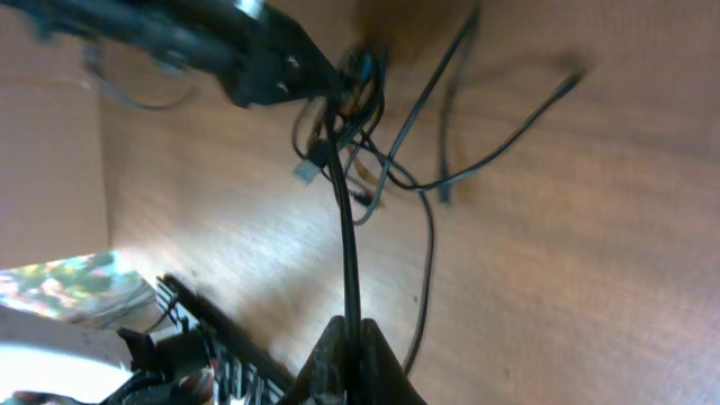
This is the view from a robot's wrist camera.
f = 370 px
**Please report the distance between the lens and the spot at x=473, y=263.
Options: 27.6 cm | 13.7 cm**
27.6 cm

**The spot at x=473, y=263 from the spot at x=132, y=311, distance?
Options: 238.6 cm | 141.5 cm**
238.6 cm

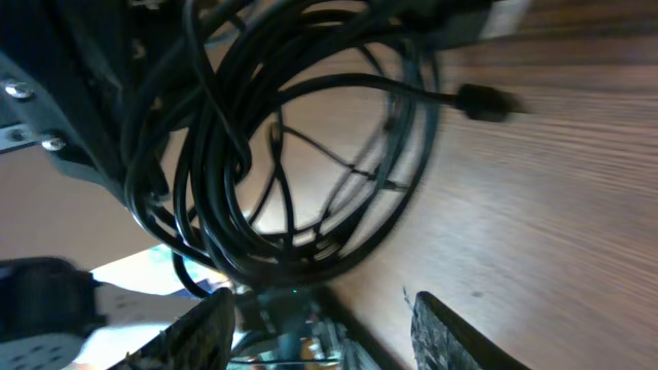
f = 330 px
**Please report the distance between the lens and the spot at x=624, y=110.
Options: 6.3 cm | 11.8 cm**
11.8 cm

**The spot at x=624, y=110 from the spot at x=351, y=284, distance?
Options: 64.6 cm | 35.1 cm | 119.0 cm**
35.1 cm

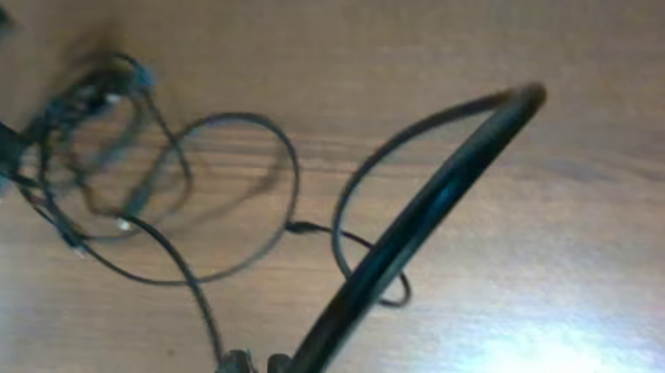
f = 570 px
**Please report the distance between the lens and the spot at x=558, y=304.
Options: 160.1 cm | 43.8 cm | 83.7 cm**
43.8 cm

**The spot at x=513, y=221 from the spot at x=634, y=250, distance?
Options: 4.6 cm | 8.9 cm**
8.9 cm

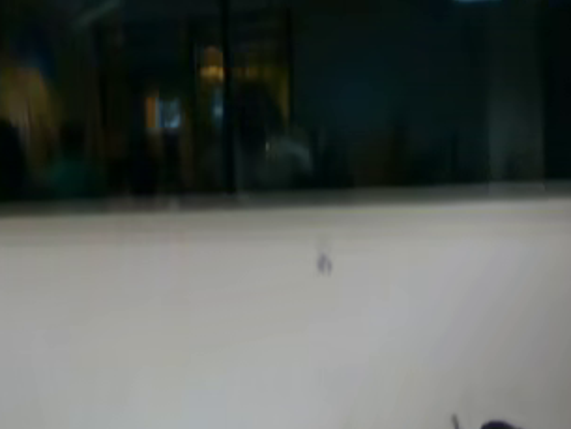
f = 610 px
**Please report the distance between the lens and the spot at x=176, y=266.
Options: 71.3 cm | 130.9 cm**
71.3 cm

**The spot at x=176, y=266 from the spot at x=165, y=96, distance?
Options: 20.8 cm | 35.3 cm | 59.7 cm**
20.8 cm

